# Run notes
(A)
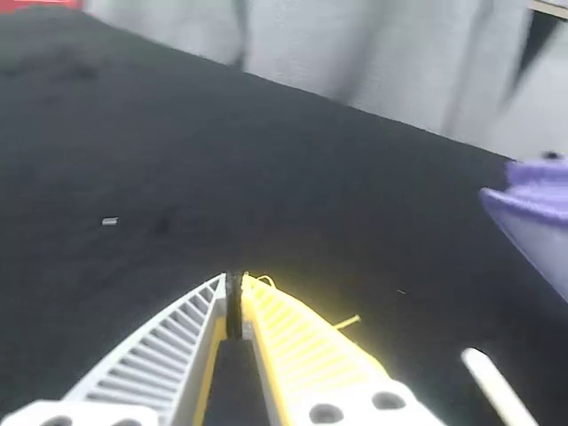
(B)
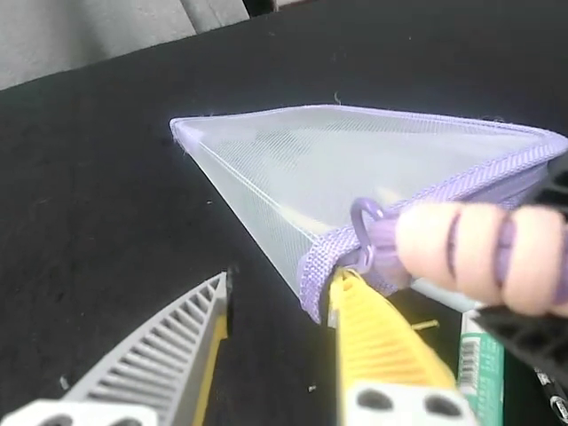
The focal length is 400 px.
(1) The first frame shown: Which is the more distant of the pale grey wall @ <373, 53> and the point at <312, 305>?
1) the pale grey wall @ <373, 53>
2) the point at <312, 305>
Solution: 1) the pale grey wall @ <373, 53>
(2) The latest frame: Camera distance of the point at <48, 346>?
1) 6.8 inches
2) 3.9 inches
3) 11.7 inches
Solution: 3) 11.7 inches
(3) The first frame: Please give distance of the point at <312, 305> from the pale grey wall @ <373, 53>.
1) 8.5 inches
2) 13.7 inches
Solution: 2) 13.7 inches
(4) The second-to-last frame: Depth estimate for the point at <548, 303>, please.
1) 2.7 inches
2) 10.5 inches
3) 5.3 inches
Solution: 2) 10.5 inches
